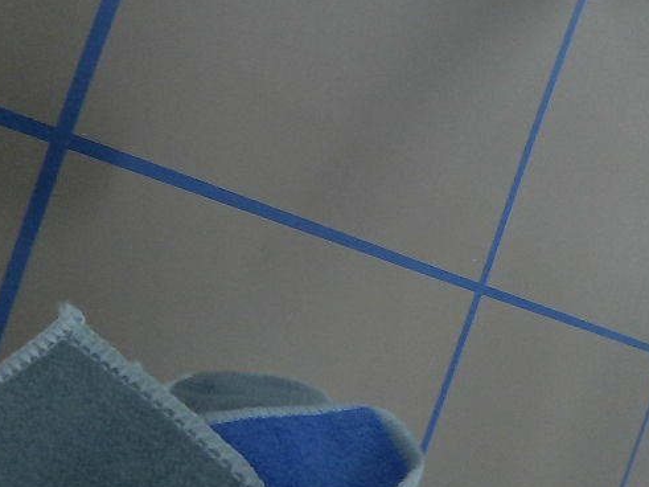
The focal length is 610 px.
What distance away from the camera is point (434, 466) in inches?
24.51

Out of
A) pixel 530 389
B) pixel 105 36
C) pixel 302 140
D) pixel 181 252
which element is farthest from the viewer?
pixel 530 389

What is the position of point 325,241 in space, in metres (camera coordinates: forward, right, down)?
(0.500, 0.001, -0.002)

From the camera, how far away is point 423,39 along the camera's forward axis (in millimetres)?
508

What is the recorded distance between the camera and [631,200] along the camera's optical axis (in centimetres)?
70.5

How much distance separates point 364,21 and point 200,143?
0.534ft

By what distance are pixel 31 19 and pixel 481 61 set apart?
0.363 meters

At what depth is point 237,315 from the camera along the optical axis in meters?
0.473

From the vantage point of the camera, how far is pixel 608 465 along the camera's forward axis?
796 millimetres

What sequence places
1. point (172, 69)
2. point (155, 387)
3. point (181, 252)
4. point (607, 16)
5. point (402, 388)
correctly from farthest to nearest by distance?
point (607, 16) → point (402, 388) → point (181, 252) → point (172, 69) → point (155, 387)

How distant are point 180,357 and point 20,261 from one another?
130mm

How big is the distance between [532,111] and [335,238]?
246mm

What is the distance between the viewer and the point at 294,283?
493 mm

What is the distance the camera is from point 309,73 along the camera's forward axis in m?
0.461

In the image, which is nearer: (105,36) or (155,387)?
(155,387)

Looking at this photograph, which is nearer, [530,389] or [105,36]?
[105,36]

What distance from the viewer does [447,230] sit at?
565mm

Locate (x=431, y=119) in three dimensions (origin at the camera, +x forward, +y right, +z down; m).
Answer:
(0.529, 0.093, -0.107)

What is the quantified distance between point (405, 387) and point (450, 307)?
0.283ft

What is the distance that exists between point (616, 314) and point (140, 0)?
63.1cm

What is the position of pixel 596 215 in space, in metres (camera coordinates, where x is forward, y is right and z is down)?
(0.677, 0.304, -0.032)

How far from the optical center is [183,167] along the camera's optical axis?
1.402 feet

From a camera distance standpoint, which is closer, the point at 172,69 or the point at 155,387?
the point at 155,387
